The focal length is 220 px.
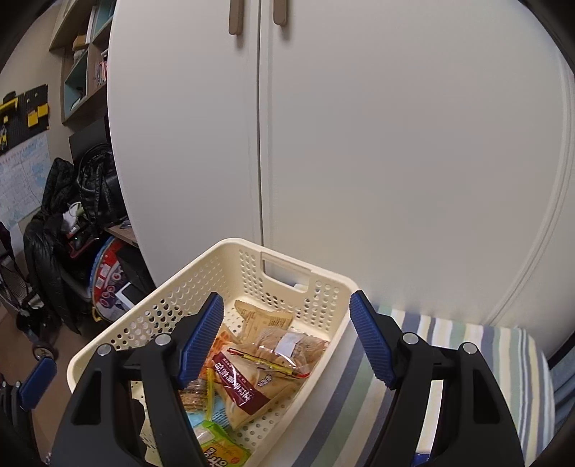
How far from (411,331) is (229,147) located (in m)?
0.378

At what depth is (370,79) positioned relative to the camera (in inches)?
6.90

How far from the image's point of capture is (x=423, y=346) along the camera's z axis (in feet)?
0.211

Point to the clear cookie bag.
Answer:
(284, 350)

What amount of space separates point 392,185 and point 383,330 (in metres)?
0.195

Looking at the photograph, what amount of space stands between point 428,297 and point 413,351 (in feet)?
0.907

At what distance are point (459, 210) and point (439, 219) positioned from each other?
0.098 ft

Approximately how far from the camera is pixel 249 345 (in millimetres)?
192

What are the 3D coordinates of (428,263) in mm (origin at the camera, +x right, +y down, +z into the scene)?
(191, 35, 253)

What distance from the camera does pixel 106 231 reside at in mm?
688

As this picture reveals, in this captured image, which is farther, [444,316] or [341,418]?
[444,316]

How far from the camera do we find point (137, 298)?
702mm

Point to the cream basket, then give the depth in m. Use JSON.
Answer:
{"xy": [344, 287], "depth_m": 0.223}

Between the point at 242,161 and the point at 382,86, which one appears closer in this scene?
the point at 382,86

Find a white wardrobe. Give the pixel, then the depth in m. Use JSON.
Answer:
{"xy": [359, 144], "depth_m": 0.220}

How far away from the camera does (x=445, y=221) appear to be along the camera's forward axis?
0.716ft

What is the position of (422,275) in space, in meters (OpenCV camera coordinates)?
(0.191, 0.054, 0.265)

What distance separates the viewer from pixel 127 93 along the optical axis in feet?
0.966

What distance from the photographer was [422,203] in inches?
8.72

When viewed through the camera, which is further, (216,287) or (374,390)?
(216,287)
